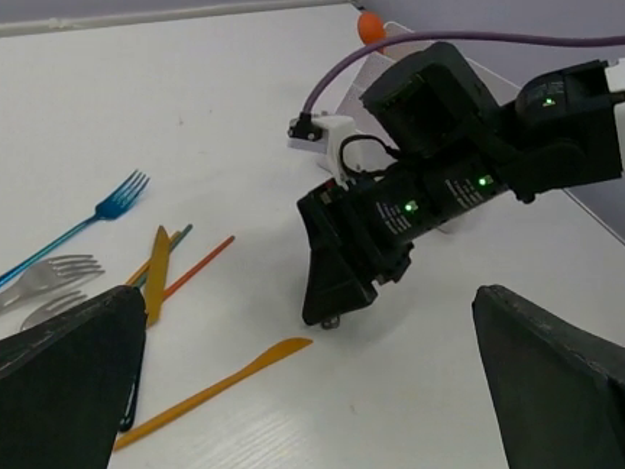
### Depth estimate for the orange knife located at (211,388), please. Use centimeters. Reply in plain English.
About 44.8 centimetres.

### Depth estimate for the point at (243,335), please. Use centimeters. Reply in plain English.
About 49.1 centimetres.

### Depth estimate for the point at (16,174), please. Use centimeters. Reply in plain English.
About 52.6 centimetres.

### Depth estimate for the point at (236,265), please. Use centimeters. Reply in plain English.
About 53.7 centimetres.

### Depth estimate for the point at (106,13), please. Use centimeters. Reply in plain English.
About 75.1 centimetres.

### Depth estimate for the point at (511,306), please. Use centimeters. Reply in plain English.
About 12.0 centimetres.

### The point at (236,265) to the orange knife located at (211,388), how far (centimeters)? Reply in plain English.
Close to 12.8 centimetres.

### In terms of depth, which comes first from the camera: the point at (387,12) or the point at (88,100)? Reply in plain English.
That's the point at (88,100).

